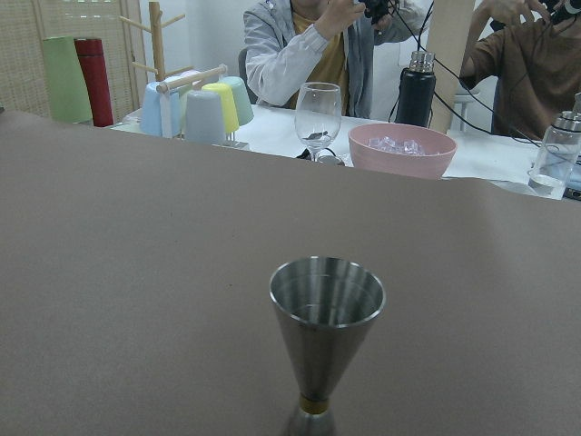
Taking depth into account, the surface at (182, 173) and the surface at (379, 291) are forty-four centimetres apart.
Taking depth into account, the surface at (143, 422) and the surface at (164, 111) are sixty centimetres apart.
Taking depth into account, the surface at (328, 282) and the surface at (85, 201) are thirty-nine centimetres apart.
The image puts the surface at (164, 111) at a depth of seventy-four centimetres.
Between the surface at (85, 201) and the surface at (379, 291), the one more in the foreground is the surface at (379, 291).
